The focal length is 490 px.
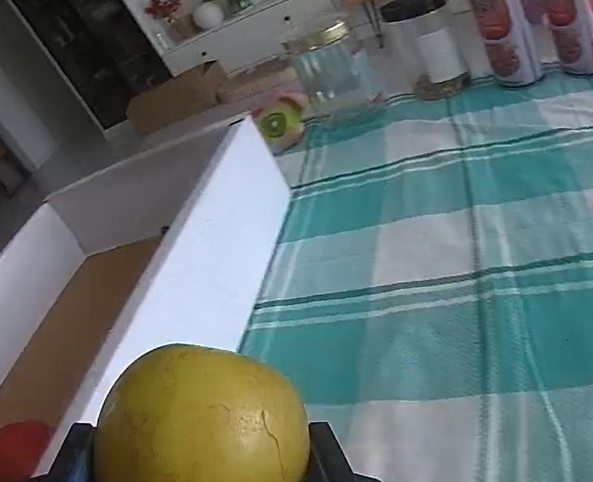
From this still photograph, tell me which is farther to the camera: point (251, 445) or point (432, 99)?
point (432, 99)

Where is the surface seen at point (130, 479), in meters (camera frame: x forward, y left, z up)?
(0.084, 0.031, -0.046)

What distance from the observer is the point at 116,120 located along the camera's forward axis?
345.4cm

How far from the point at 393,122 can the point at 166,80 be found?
2693 mm

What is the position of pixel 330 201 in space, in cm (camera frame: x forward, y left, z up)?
(48.2, -3.3, 3.9)

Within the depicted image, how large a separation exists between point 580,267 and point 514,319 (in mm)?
65

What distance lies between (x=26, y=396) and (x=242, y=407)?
0.435 meters

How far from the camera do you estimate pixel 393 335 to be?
318 millimetres

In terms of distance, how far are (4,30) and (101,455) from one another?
493.0cm

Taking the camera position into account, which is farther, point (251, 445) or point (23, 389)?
point (23, 389)

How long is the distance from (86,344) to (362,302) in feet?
0.915

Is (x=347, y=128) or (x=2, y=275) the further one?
(x=347, y=128)

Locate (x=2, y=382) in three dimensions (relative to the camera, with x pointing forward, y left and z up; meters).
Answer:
(0.459, 0.324, -0.153)

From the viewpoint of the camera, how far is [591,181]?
350mm

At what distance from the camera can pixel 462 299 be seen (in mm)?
316

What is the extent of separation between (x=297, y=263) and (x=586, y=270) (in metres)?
0.237

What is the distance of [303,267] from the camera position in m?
0.416

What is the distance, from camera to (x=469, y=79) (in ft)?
1.832

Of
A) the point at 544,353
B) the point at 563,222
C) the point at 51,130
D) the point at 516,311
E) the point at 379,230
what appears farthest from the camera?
the point at 51,130

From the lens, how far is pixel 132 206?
549 millimetres

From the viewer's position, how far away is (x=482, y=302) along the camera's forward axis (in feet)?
1.004

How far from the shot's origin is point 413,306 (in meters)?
0.330

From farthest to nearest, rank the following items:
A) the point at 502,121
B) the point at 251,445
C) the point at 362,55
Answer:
the point at 362,55 > the point at 502,121 > the point at 251,445
